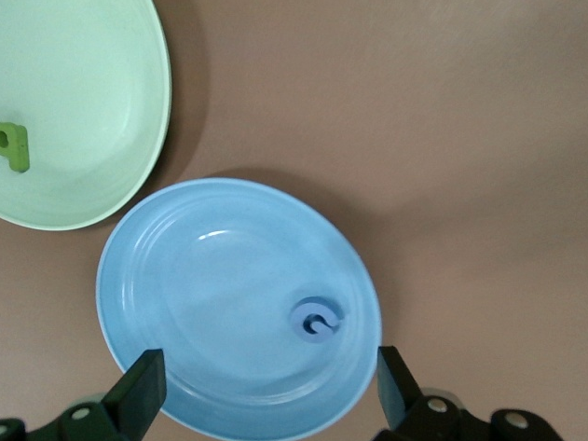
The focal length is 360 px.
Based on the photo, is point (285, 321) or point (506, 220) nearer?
point (506, 220)

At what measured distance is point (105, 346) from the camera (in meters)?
0.303

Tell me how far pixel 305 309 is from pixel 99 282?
0.145 m

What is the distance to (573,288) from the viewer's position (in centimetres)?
22.1

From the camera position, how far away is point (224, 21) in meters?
0.218

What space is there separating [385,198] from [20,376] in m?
0.363

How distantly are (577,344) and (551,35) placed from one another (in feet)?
0.618

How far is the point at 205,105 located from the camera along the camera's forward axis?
23.4 cm

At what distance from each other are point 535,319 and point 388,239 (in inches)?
4.26

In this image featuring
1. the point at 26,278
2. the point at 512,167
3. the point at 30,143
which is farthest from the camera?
the point at 26,278

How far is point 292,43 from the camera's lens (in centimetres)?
21.4

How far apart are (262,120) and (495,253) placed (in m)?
0.169

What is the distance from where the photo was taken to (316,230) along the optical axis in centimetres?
22.5

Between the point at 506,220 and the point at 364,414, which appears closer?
the point at 506,220

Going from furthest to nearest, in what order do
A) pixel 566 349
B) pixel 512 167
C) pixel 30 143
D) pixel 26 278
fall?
pixel 26 278, pixel 30 143, pixel 566 349, pixel 512 167

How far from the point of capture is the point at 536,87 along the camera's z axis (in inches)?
7.74

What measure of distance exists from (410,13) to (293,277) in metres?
0.175

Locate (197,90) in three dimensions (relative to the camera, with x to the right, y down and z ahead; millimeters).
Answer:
(-62, -83, 232)

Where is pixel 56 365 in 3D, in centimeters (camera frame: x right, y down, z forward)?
(-21.2, 13.0, 32.0)

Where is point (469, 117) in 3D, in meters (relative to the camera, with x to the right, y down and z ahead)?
(0.101, -0.060, 0.207)

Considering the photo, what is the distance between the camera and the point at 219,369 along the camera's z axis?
0.923ft

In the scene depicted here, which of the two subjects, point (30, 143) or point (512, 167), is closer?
point (512, 167)

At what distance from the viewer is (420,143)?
21.5 centimetres
